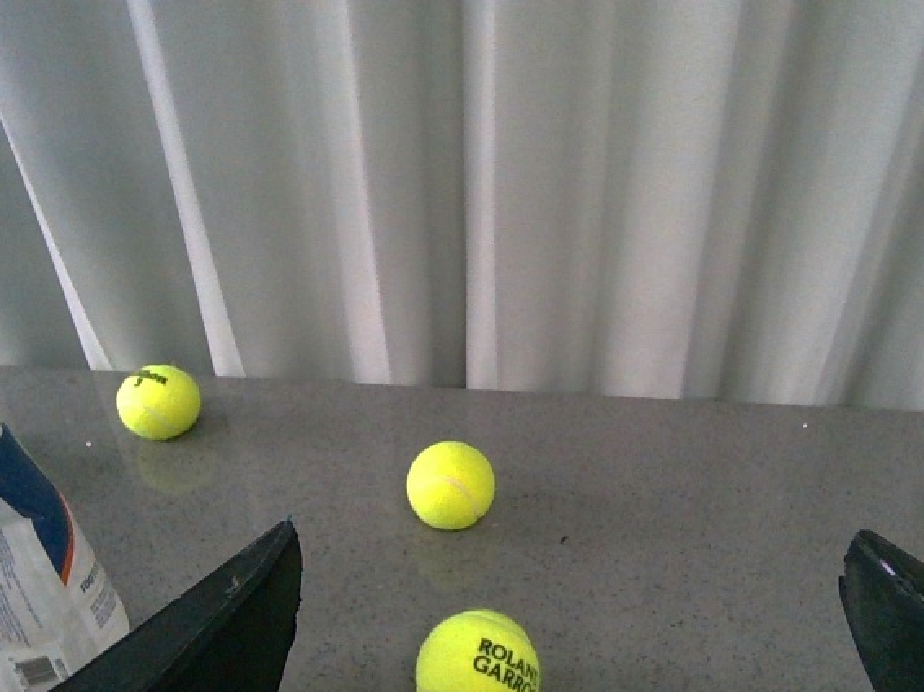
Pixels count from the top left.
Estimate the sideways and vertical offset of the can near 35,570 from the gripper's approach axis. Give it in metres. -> Left 0.207 m, then down 0.129 m.
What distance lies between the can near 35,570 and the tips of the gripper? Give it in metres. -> Roughly 0.273 m.
